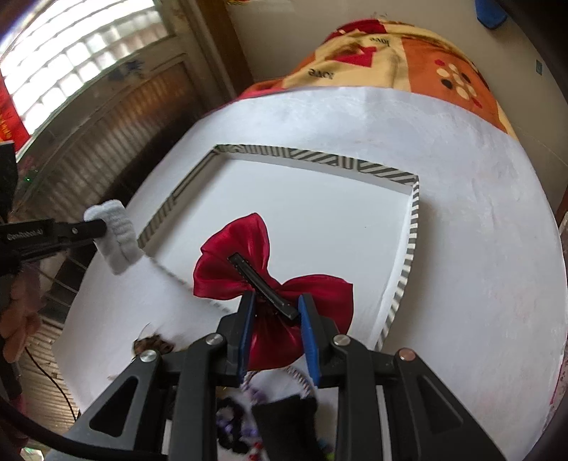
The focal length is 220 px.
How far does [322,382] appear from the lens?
2.54 inches

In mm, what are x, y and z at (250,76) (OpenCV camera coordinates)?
(-91, -635, 648)

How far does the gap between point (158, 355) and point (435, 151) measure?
38.2 cm

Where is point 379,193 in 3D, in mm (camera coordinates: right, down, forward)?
(136, -64, 254)

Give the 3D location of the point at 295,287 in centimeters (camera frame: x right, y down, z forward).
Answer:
(1.3, 2.6, 12.5)

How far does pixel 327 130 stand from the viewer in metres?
0.311

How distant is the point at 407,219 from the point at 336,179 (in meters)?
0.110

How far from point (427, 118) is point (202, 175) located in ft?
1.291

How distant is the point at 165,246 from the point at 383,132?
37.6cm

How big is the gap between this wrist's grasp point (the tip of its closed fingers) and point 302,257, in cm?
11.2

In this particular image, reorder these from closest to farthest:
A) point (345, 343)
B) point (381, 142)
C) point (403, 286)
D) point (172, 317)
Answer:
1. point (345, 343)
2. point (403, 286)
3. point (172, 317)
4. point (381, 142)

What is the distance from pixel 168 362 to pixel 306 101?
423 millimetres

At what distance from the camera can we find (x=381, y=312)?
7.09 inches

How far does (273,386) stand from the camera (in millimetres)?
172

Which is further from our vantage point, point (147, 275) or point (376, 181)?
point (147, 275)

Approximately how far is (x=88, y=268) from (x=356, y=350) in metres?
0.501

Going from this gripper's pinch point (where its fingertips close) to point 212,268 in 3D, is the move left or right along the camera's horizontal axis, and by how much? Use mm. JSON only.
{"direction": "left", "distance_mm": 40}

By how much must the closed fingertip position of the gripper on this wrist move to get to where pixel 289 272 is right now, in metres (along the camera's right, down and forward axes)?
(0.015, -0.005, 0.101)

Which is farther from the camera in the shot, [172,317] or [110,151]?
[110,151]

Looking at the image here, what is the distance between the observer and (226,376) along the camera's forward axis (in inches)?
2.54

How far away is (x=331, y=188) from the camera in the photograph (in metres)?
0.277

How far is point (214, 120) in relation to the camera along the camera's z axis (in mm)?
441

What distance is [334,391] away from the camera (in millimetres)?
157

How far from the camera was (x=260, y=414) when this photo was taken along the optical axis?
13.4cm

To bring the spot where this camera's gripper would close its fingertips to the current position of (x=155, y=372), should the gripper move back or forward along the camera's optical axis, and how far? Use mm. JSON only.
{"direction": "back", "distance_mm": 72}

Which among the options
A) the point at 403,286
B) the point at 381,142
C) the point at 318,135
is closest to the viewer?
the point at 403,286

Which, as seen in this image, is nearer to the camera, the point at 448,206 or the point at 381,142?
the point at 448,206
